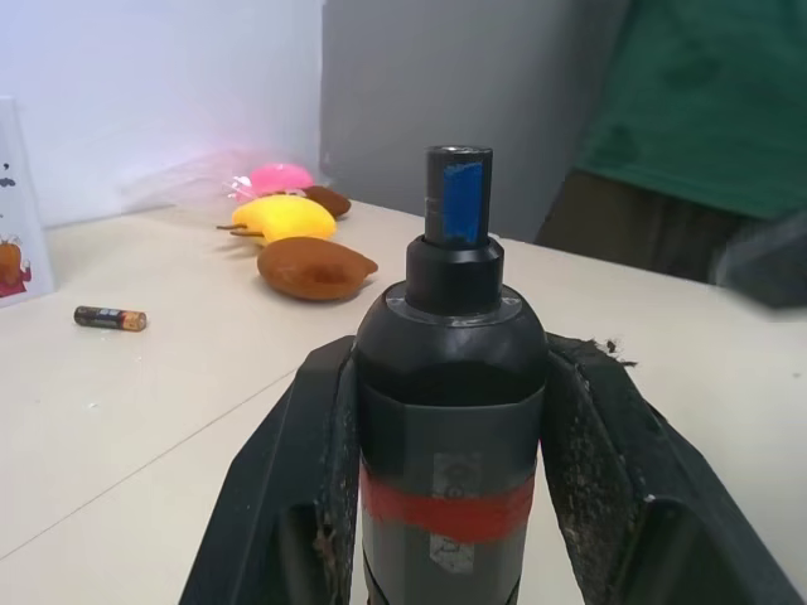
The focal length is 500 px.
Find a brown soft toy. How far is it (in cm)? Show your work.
Pixel: (304, 267)
Edge pixels: (261, 252), (361, 285)
Size in the image = √((361 - 261)² + (285 - 252)²) = 105 px
Actual size ≈ 9.7 cm
Depth = focal length · actual size / size in the image = 500 · 9.7 / 105 = 46.2 cm
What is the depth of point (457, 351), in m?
0.076
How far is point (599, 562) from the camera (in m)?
0.068
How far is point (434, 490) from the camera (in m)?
0.082
